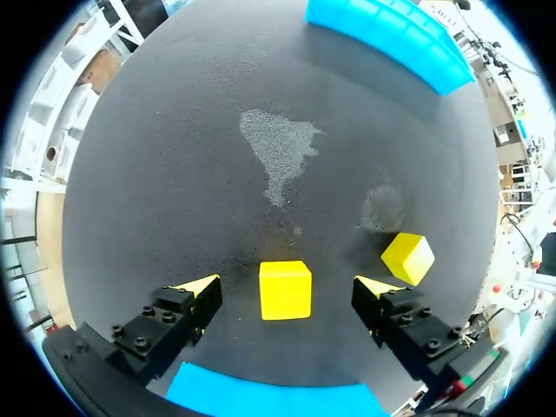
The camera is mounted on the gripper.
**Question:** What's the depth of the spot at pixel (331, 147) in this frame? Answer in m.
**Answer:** 0.131m

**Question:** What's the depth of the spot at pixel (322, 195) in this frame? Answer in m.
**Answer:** 0.130m

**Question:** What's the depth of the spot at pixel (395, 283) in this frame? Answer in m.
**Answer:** 0.139m

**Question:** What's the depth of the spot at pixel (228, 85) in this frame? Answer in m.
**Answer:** 0.122m

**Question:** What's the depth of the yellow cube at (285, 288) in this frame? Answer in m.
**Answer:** 0.099m

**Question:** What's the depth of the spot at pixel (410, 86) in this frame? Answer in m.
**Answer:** 0.144m

